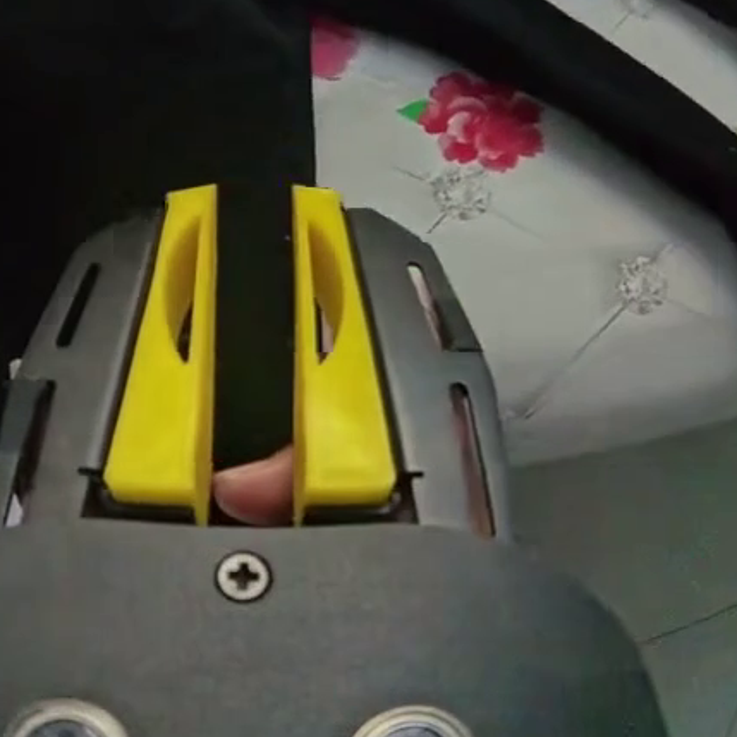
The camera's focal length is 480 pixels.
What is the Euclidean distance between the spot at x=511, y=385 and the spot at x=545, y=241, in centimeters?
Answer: 8.8 cm
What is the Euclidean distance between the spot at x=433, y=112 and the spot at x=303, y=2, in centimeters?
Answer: 14.6 cm
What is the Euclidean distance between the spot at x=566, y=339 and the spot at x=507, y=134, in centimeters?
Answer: 13.7 cm
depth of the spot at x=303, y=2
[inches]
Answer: 12.0 in
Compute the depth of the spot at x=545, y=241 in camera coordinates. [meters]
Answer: 0.289 m
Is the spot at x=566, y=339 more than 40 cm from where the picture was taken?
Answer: no
